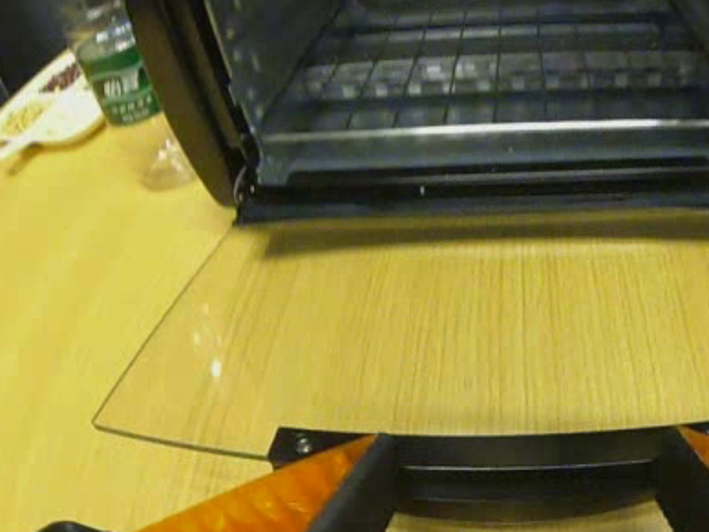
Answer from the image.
Does the spot at (x=348, y=320) fall at a range of less than 200 millimeters from the camera? Return a boolean. False
What's the distance from my viewpoint to the spot at (x=275, y=95) in mm? Use a full sentence. The estimated depth of the spot at (x=275, y=95) from the camera is 296 millimeters.
how far away is the spot at (x=90, y=83) from the camera in this shot
Measure in mm. Use a full sentence. In camera coordinates, the spot at (x=90, y=83) has a depth of 304 millimeters.
If I'm looking through this camera, how far away is the spot at (x=159, y=245) in mm? Use a full sentence. In this image, the depth of the spot at (x=159, y=245) is roughly 332 millimeters.
